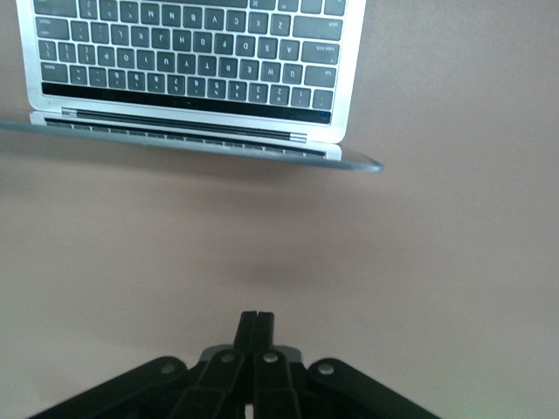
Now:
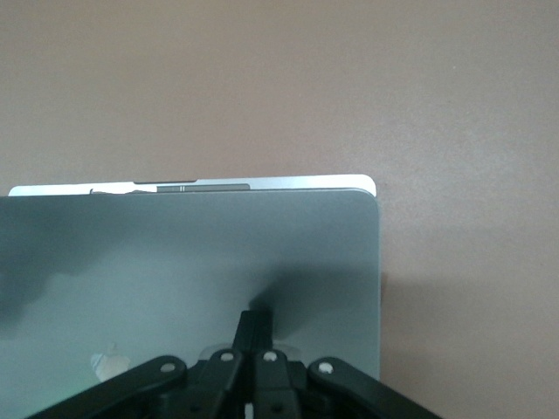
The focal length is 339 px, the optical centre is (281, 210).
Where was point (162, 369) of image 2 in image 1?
on the gripper
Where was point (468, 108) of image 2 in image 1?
out of view
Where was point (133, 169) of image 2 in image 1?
out of view
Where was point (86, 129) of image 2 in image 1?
out of view
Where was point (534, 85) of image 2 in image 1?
out of view
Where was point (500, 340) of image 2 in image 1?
[452, 15]
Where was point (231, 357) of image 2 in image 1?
on the gripper
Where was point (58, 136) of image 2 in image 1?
out of view
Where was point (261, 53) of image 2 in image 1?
out of view
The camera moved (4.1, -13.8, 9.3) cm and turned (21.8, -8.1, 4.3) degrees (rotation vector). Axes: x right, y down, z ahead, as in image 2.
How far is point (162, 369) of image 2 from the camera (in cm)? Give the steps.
In image 1: it moves with the camera, so can't triangulate
Estimated depth ≈ 10.8 cm
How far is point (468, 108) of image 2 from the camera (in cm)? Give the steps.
In image 1: out of view, so can't triangulate
Estimated depth ≈ 21.2 cm
